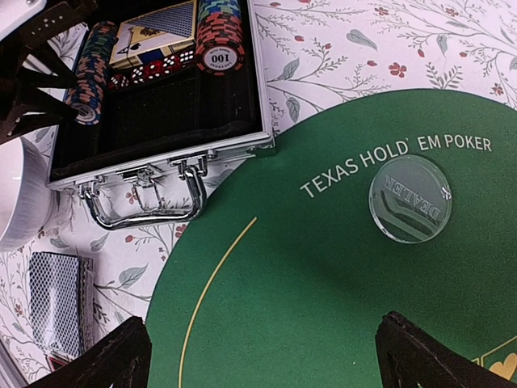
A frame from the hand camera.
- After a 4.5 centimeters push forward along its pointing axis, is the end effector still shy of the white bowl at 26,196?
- yes
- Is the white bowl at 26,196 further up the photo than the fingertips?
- Yes.
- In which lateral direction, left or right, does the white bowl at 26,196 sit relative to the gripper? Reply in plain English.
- In the photo, the white bowl at 26,196 is found to the left of the gripper.
